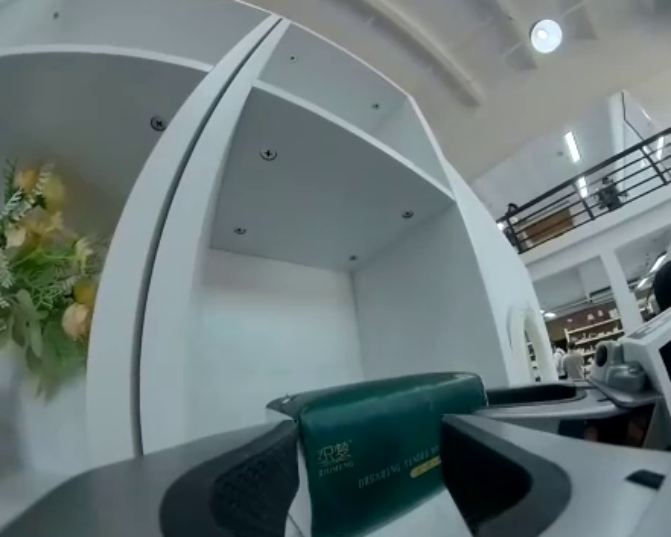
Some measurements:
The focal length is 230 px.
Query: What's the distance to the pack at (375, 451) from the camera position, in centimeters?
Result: Roughly 8.4 cm.
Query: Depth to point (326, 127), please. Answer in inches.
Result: About 7.6 in from the camera.
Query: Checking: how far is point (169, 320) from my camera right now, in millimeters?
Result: Depth: 74 mm.
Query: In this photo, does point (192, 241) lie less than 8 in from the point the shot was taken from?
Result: Yes.
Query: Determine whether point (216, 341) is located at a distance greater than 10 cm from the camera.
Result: Yes.
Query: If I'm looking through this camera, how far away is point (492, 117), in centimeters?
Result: Its depth is about 415.2 cm.
